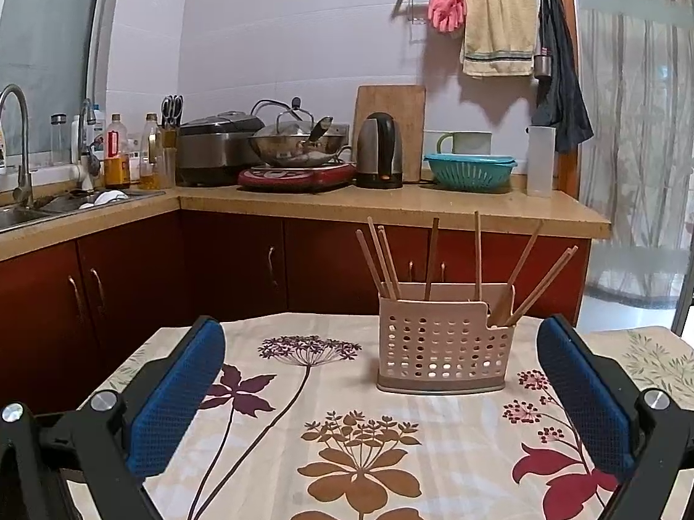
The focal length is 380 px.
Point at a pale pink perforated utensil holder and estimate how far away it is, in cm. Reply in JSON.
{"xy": [438, 345], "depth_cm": 46.9}
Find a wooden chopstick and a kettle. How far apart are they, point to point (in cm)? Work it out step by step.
Wooden chopstick: at (569, 253), depth: about 39.9 cm
Kettle: at (380, 145), depth: about 111.3 cm
Gap in the image plane: about 33.1 cm
Depth gap = 111.3 - 39.9 = 71.4 cm
Distance = sqrt(gap in the image plane^2 + depth gap^2) = sqrt(33.1^2 + 71.4^2) = 78.7 cm
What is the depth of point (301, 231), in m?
0.92
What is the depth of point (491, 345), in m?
0.47
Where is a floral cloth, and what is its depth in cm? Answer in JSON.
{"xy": [312, 490], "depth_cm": 30.6}
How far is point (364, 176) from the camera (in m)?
1.16
